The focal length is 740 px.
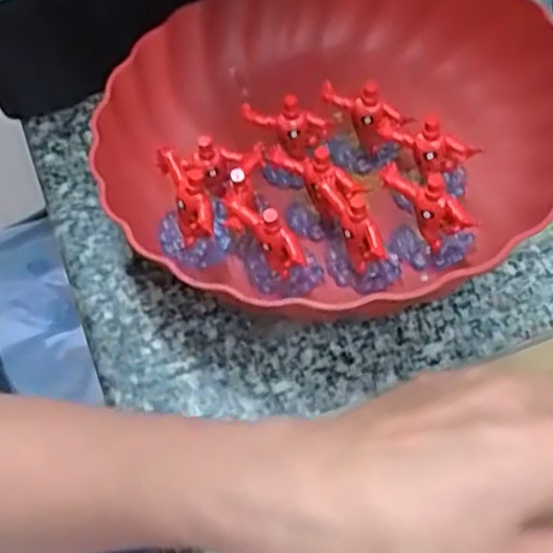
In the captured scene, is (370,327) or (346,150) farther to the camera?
(346,150)

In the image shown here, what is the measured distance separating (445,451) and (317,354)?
0.135 meters

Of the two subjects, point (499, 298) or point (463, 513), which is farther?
point (499, 298)

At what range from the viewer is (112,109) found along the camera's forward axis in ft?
1.324

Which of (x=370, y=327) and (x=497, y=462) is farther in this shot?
(x=370, y=327)

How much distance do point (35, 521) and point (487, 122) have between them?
31.3 centimetres

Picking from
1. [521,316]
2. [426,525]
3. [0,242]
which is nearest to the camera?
[426,525]

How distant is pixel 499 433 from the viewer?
0.223 meters

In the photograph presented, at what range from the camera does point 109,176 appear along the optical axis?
40.1 cm

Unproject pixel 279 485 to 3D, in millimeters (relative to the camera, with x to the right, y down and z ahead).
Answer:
(1, 63, 221)

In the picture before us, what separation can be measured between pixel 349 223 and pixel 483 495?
15.4 centimetres

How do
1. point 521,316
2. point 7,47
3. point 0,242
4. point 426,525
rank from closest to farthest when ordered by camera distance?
point 426,525 → point 521,316 → point 7,47 → point 0,242

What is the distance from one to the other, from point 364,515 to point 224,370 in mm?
147

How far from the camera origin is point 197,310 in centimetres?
37.2

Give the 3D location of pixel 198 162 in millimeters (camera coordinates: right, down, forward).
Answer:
(-39, -57, 374)

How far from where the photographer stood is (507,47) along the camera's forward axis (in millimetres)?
416

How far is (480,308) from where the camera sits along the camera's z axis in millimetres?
361

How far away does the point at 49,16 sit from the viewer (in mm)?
403

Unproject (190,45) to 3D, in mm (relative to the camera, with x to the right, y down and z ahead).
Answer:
(-50, -136, 440)

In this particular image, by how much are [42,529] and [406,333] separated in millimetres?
189

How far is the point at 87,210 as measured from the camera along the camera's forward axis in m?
0.416

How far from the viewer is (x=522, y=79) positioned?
0.406m

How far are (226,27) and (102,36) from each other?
0.073m
